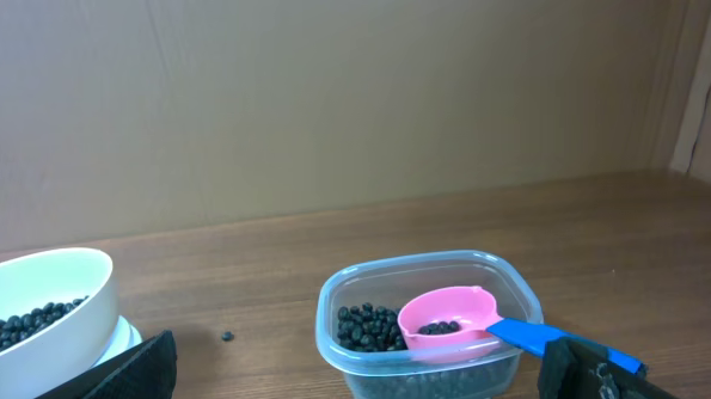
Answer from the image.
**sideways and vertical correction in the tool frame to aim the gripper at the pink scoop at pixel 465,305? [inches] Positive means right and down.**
(3.2, 5.1)

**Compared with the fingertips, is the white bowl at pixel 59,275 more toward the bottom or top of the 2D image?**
top

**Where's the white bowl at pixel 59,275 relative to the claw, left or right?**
left

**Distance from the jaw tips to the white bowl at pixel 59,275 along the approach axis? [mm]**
238

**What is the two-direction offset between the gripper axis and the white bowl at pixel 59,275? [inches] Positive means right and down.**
(-11.6, 5.4)

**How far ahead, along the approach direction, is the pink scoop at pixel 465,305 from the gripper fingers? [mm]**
186

